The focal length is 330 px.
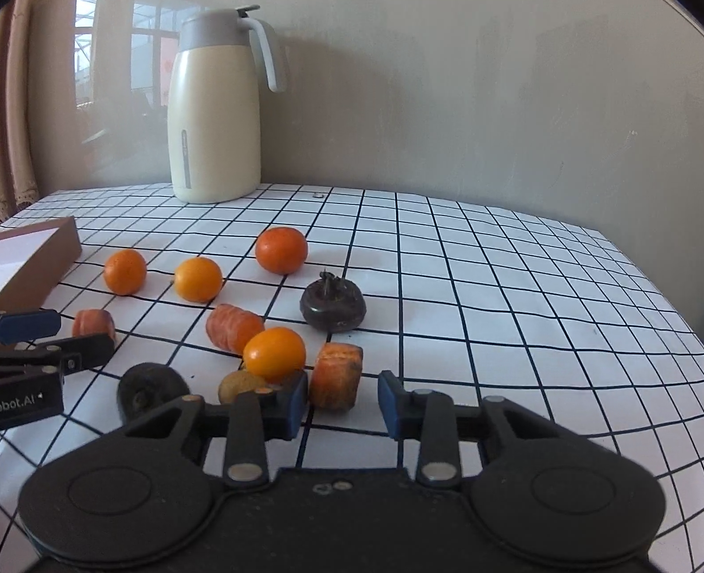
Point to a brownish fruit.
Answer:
(238,386)

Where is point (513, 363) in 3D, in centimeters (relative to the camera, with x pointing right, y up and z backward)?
(11.1, -5.2, -20.5)

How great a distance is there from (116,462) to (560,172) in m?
0.61

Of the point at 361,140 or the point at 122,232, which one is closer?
the point at 122,232

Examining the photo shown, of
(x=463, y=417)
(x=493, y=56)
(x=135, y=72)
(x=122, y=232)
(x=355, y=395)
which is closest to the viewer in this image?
(x=463, y=417)

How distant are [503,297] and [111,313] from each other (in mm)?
334

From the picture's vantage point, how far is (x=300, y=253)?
26.4cm

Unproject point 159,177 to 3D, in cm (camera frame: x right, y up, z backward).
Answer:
(-36.1, 20.9, -52.6)

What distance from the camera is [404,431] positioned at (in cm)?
9.2

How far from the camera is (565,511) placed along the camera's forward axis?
0.126ft

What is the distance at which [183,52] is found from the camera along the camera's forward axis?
12.24 inches

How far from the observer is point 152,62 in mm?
410

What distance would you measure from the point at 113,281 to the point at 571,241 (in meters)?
0.56

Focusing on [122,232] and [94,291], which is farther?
[122,232]

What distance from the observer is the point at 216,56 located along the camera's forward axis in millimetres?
315

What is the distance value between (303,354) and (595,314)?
0.913 feet

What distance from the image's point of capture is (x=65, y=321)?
0.651 feet

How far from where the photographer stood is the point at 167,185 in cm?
48.8
